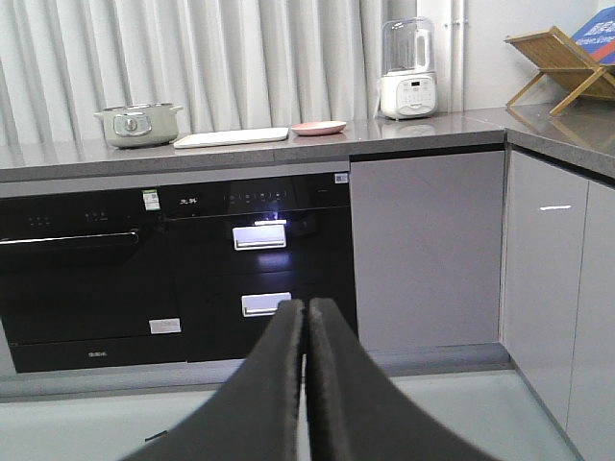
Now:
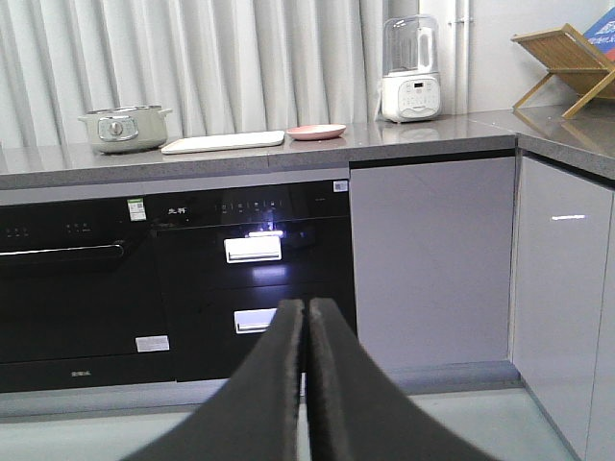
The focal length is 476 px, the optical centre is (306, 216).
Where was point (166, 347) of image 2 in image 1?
[178, 329]
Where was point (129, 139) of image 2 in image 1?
[143, 135]
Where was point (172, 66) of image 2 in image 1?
[182, 66]
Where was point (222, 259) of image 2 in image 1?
[230, 247]
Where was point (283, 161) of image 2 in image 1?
[288, 155]
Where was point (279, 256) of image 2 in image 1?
[283, 244]
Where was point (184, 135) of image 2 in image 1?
[193, 131]
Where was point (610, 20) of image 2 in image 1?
[598, 22]
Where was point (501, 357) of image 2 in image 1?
[492, 340]
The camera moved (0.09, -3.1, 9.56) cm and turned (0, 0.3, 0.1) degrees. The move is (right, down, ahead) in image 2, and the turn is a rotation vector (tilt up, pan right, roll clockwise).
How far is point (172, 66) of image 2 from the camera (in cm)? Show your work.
Same point in image 1: (182, 66)
Lens distortion: small
Corrected for the turn = (182, 66) rotated by (0, -0.3, -0.1) degrees = (179, 66)
Disparity in x = 179 - 172 = 7 px, too small to triangulate
Depth by eye ≈ 190.5 cm
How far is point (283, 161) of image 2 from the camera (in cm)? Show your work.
Same point in image 1: (288, 155)
Lens distortion: small
Corrected for the turn = (288, 155) rotated by (0, -0.3, -0.1) degrees = (285, 155)
Disparity in y = 155 - 161 = -6 px, too small to triangulate
Depth by eye ≈ 133.3 cm
